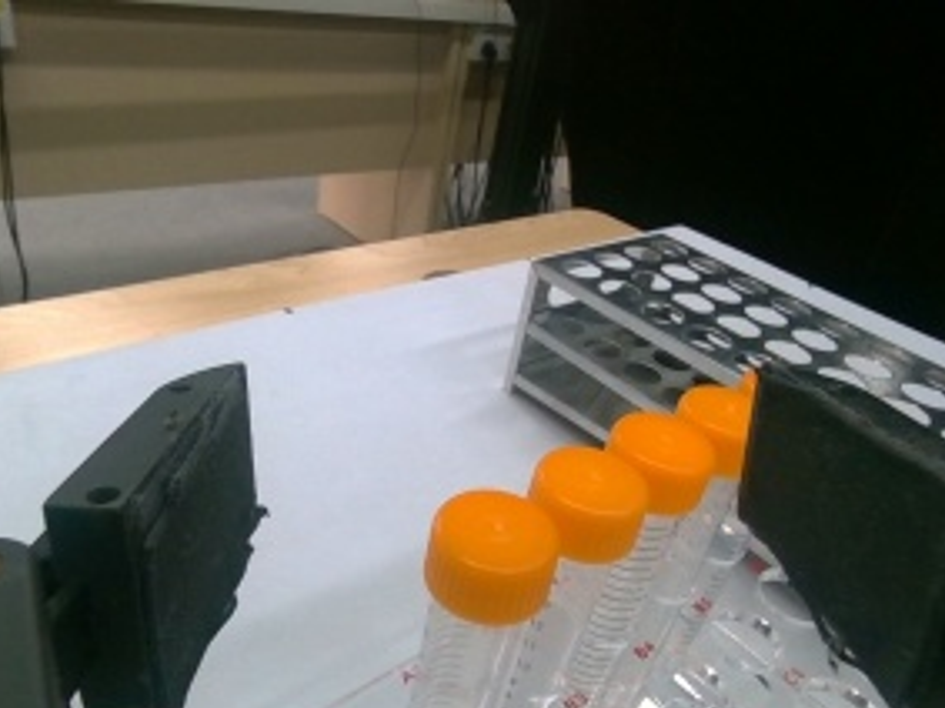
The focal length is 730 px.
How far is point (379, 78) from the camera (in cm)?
165.3
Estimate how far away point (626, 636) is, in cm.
16.5
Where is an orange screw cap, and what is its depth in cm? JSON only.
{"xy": [656, 442], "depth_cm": 14.2}
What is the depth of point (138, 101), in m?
1.406
